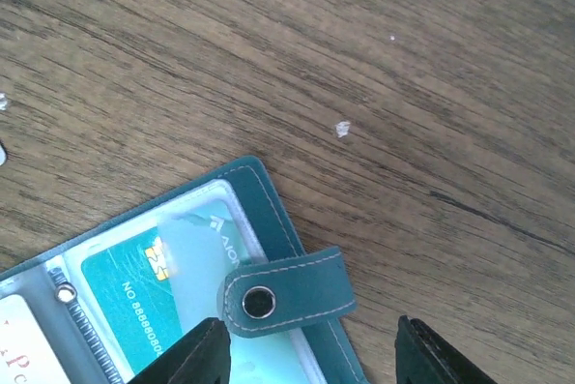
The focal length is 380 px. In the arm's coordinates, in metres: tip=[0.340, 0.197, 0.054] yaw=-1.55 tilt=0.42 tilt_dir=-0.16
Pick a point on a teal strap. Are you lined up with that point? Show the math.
Teal strap: at (310, 286)
Spot straight below the gripper: (308, 318)
Gap right in the image ≈ 0.001 m
Gap up in the image ≈ 0.010 m
Image right, in the arm's axes = (cos(yaw), sin(yaw)) = (cos(-1.55), sin(-1.55)) = (0.021, -1.000)
Image up, in the arm's axes = (-sin(yaw), cos(yaw)) = (1.000, 0.021)
Move = gap right * image right + gap up * image up = 0.001 * (0.021, -1.000) + 0.010 * (1.000, 0.021) = (0.010, -0.001) m
Target = tip + move = (0.340, 0.197) + (0.010, -0.001) = (0.350, 0.196) m
Distance to move = sqrt(0.010^2 + (-0.001)^2) = 0.010 m
Lined up (within 0.02 m)? 0.010 < 0.02, so yes
